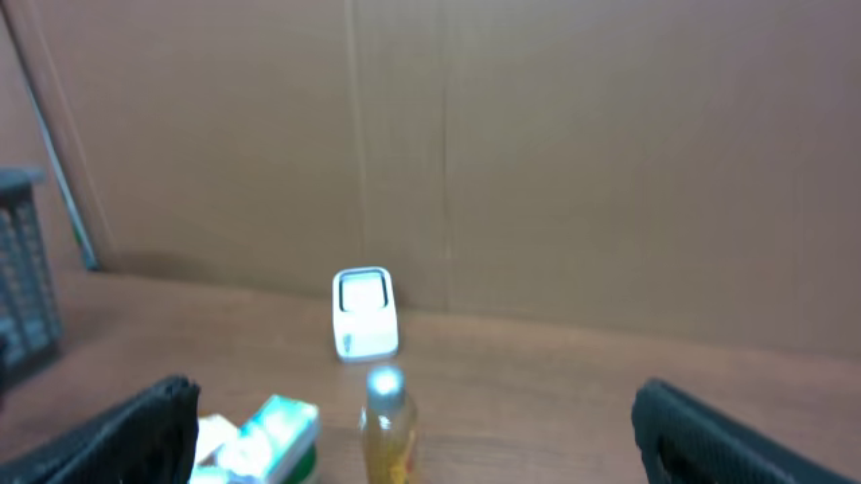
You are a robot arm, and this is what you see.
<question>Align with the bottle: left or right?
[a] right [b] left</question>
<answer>b</answer>
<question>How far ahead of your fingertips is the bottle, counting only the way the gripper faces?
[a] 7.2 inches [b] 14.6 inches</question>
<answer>a</answer>
